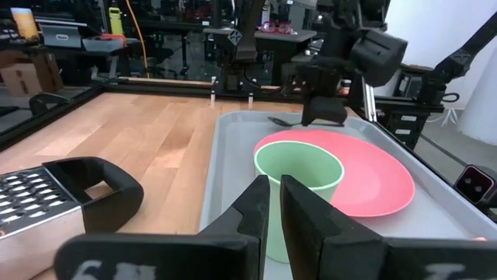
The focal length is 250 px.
> Robot self-check: advance 38 centimetres in gripper direction; still short of the plate at (375, 190)? Yes or no?
no
> To line the hand up with the tray at (439, 216), how far left or right, and how far up or down?
right by 25.5 centimetres; down by 16.3 centimetres
> Going 30 centimetres along the direction the fingers point: short of the tray at (439, 216) still? Yes or no?
no
> Looking through the gripper camera, what's the vertical distance between the gripper's aim line and the plate at (375, 190)?
down by 14.8 centimetres
> lateral offset of the plate at (375, 190) from the gripper fingers?
right by 18.3 centimetres
> How far must the fingertips go to be at the cup at (296, 159)?
16.1 centimetres
